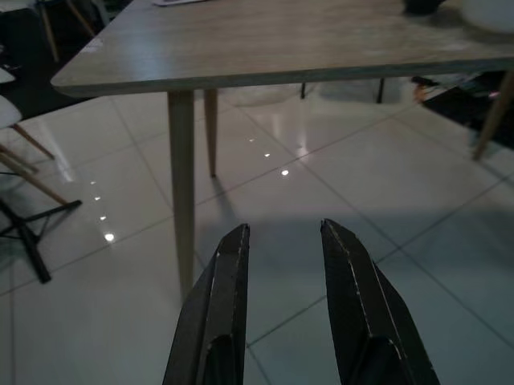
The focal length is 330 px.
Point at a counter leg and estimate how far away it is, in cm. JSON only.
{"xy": [181, 176], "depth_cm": 59.2}
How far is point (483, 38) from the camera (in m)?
0.410
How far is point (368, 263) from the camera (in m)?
0.082
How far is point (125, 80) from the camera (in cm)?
38.8
